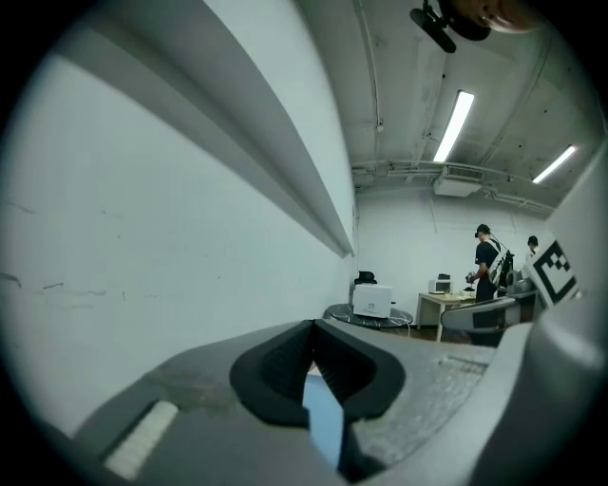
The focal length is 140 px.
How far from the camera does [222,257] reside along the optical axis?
34.6cm

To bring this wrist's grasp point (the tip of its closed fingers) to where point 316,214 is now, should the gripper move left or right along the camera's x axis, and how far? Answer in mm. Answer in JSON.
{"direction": "right", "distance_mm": 54}

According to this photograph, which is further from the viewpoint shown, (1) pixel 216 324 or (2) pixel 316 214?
(2) pixel 316 214

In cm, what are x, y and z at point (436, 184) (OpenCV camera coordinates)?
(266.6, -127.3, 224.6)

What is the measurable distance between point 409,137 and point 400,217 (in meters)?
1.614

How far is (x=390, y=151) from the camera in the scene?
208.7cm

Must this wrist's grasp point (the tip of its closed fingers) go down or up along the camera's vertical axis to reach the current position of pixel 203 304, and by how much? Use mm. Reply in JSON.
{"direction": "down", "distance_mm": 89}

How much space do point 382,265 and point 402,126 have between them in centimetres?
250.7

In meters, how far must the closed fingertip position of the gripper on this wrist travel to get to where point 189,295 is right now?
0.314

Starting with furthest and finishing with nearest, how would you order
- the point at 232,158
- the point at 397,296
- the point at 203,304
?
the point at 397,296
the point at 232,158
the point at 203,304

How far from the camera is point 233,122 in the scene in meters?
0.321

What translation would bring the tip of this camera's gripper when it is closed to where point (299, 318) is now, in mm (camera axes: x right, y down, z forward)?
(-58, 377, 678)

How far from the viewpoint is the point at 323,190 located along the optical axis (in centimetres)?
68.9

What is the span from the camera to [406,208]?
8.993ft

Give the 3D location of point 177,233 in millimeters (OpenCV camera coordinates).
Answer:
(-269, -26, 233)

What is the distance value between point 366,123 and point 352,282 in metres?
2.688

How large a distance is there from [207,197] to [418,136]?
295.0 centimetres

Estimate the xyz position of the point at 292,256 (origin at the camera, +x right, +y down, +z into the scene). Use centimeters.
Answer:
(-8.1, 5.6, 71.1)

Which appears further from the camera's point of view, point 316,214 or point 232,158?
point 316,214

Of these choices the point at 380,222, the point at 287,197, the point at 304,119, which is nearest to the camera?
the point at 304,119

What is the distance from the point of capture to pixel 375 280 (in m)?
2.500

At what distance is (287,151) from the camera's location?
0.455 metres

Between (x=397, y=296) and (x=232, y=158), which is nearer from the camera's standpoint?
(x=232, y=158)

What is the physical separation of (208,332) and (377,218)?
130.06 inches

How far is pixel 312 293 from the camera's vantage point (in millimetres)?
977

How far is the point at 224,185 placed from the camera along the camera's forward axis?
0.337 m

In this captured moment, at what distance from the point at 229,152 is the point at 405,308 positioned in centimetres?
329.1
